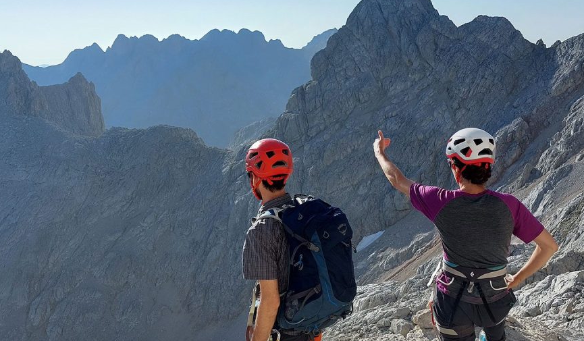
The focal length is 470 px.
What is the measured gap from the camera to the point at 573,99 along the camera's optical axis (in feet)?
156

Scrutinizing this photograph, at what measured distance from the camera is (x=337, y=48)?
231 ft

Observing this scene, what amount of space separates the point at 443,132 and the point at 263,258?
55.3m

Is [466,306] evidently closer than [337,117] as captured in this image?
Yes

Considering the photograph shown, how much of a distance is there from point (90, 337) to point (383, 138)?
59.1 metres

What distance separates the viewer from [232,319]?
55275mm

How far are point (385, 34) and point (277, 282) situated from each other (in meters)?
68.2

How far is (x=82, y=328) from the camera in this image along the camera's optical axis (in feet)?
187

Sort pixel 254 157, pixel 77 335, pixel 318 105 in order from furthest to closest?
pixel 318 105 → pixel 77 335 → pixel 254 157

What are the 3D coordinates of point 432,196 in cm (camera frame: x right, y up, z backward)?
(149, -28, -494)

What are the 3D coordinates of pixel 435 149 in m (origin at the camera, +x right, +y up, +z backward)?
(17.35, 2.54, -56.07)

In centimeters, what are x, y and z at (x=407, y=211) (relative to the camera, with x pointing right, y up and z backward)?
(1359, -475, -5488)

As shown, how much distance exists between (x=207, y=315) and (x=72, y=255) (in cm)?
2239

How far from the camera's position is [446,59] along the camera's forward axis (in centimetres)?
6135

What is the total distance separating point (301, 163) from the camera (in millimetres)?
64168

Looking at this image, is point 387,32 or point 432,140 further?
point 387,32

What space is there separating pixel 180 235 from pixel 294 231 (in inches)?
2480

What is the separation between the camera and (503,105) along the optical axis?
180ft

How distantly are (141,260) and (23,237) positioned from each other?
62.0 feet

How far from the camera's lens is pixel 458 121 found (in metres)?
56.9

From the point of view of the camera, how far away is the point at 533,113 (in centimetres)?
4954

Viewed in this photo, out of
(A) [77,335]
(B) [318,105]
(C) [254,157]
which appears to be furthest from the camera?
(B) [318,105]
